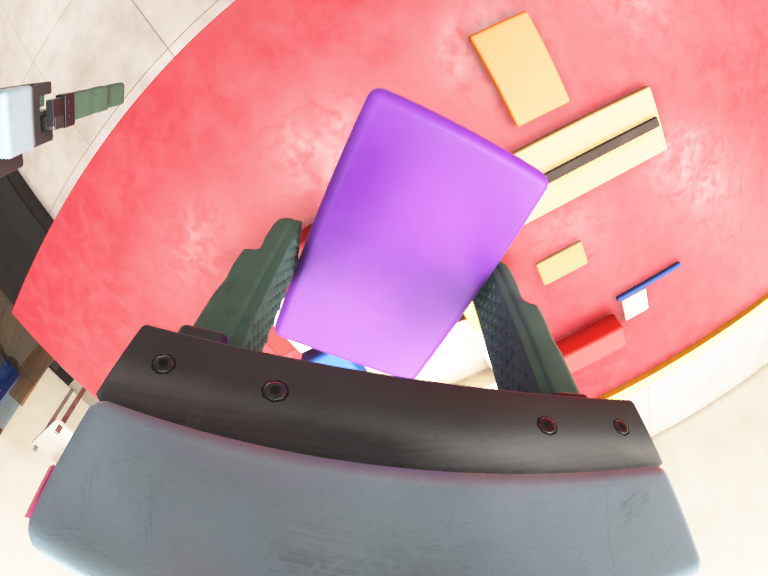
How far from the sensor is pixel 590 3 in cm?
35.3

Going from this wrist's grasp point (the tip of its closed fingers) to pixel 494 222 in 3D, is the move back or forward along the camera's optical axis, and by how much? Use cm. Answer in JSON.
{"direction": "back", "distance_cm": 2.6}

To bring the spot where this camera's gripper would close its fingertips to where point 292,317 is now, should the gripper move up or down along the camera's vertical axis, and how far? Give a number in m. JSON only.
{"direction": "down", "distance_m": 0.024}

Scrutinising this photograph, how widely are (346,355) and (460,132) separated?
0.103 metres

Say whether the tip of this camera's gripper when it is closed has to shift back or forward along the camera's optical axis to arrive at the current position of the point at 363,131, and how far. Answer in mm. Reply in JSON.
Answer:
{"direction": "back", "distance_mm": 42}

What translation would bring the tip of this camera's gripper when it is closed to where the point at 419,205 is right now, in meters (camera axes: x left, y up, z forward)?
(-0.009, 0.016, -0.028)

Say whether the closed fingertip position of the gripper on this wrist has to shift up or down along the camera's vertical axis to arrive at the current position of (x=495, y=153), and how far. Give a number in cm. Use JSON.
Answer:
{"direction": "up", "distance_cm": 3.3}

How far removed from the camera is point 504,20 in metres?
0.371

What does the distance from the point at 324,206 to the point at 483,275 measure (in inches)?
2.53

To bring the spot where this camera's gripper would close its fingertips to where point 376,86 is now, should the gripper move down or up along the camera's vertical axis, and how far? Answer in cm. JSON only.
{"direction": "up", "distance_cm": 25.4}

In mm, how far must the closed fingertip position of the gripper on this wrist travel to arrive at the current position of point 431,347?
42

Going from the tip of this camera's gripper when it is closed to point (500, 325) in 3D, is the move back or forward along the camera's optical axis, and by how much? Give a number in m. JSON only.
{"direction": "back", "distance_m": 0.028}

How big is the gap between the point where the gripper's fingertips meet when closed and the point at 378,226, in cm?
2.6

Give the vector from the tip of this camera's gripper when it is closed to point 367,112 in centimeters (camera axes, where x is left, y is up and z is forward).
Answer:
(0.8, 4.3, -4.5)

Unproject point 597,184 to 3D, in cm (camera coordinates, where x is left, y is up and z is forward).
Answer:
(-32.5, 15.8, 48.9)

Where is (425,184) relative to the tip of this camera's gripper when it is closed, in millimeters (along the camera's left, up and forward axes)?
(-11, 23, -33)

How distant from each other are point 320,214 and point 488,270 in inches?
2.58

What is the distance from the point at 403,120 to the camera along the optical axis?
10.8cm

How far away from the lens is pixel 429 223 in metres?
0.127

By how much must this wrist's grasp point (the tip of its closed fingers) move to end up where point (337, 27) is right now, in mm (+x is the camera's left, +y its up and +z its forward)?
(63, 324, 245)
